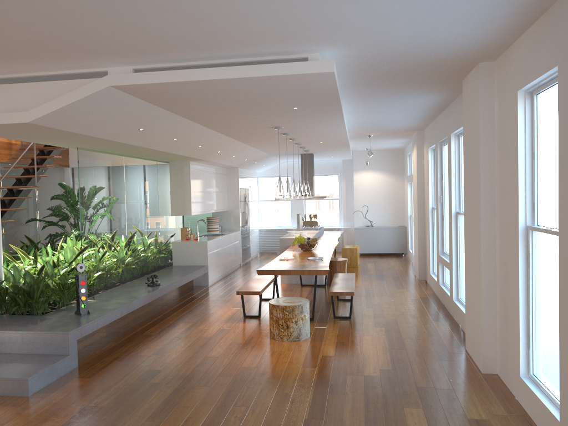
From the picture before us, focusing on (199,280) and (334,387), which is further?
(199,280)

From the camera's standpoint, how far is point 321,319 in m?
6.32

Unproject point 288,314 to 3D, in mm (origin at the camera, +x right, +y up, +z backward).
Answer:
(46, -1110, -5395)

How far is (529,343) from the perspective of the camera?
3.65 m

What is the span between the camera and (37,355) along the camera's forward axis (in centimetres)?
467

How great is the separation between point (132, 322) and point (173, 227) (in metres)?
2.96

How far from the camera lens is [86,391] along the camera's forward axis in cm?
415

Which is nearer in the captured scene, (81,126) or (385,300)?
(81,126)

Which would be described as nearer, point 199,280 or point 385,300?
point 385,300

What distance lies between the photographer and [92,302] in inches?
234

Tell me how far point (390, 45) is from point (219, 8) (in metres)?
1.42

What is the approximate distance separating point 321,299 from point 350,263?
327 centimetres

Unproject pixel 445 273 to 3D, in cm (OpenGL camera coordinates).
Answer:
(240, -90, -734)

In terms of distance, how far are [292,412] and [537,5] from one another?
3164 millimetres

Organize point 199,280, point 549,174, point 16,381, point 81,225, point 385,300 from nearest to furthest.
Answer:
1. point 549,174
2. point 16,381
3. point 81,225
4. point 385,300
5. point 199,280

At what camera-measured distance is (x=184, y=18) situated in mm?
3005

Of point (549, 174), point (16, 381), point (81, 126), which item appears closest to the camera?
point (549, 174)

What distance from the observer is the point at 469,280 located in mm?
4775

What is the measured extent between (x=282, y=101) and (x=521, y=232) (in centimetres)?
246

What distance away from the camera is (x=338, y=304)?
718cm

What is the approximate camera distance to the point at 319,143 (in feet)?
29.4

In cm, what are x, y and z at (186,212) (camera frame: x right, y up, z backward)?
(-177, 2, -894)

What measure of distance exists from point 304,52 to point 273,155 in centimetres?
755
